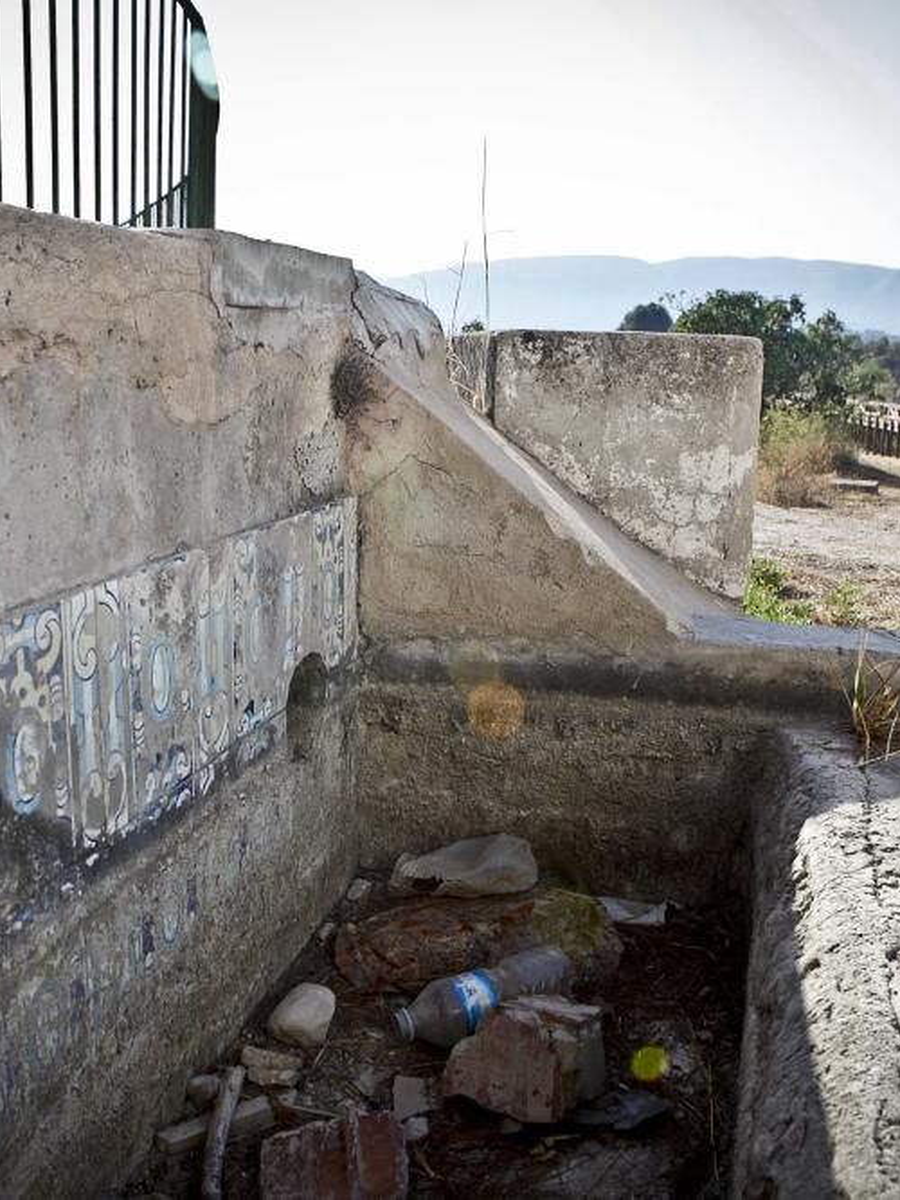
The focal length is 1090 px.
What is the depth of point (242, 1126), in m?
2.930
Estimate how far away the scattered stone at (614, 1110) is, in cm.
301.4
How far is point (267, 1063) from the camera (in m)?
3.186
